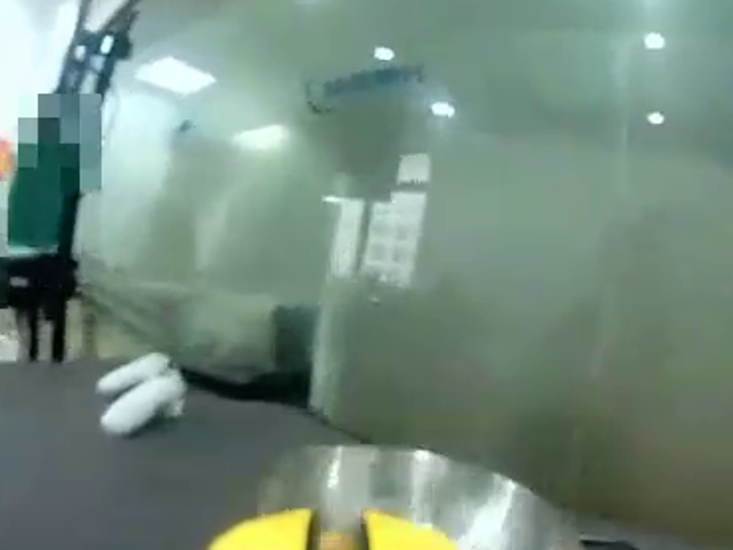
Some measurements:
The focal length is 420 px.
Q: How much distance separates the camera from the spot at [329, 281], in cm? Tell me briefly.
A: The estimated depth of the spot at [329, 281] from the camera is 67.2 cm.
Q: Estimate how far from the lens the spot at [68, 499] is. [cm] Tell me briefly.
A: Measured from the camera, the spot at [68, 499] is 24.5 cm away.
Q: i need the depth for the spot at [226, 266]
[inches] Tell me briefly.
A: In camera coordinates, the spot at [226, 266] has a depth of 33.2 in.
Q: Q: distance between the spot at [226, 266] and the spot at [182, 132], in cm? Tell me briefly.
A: The Euclidean distance from the spot at [226, 266] to the spot at [182, 132] measures 47.1 cm.
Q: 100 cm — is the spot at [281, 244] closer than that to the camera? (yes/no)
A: Yes.
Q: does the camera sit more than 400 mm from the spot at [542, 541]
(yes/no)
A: No.
